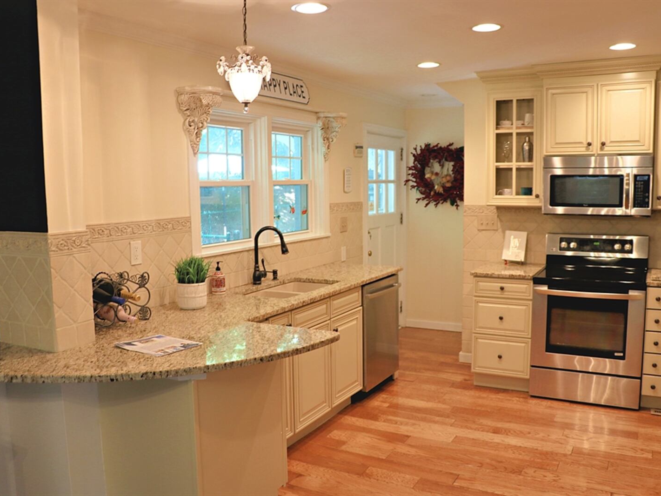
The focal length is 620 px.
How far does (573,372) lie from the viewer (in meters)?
4.27

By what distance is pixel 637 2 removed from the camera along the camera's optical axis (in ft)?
9.35

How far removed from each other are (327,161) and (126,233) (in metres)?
2.05

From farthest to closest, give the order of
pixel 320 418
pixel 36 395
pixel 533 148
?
1. pixel 533 148
2. pixel 320 418
3. pixel 36 395

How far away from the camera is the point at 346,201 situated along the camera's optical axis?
205 inches

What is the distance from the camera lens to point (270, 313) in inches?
123

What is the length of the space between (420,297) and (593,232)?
6.82 feet

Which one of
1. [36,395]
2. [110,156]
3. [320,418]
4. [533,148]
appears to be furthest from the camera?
[533,148]

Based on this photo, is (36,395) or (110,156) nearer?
(36,395)

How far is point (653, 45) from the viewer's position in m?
3.80

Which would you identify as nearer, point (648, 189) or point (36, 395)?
point (36, 395)

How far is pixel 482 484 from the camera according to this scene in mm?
3149

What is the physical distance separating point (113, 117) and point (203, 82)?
0.71m

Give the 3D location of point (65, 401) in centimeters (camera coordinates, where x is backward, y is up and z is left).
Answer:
(-233, -58, 100)

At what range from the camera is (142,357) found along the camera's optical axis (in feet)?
7.62

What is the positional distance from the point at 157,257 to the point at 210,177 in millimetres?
716

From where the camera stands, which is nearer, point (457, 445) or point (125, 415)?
point (125, 415)

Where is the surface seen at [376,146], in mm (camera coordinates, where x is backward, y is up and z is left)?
(-5737, 946, -429)

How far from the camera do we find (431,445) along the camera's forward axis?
11.8 ft

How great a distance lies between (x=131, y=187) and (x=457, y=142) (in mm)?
3675

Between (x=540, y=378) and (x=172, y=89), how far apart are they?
3.12 meters

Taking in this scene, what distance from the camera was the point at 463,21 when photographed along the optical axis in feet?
10.4

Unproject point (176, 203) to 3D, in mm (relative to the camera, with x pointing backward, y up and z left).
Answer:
(-3449, 251, 860)
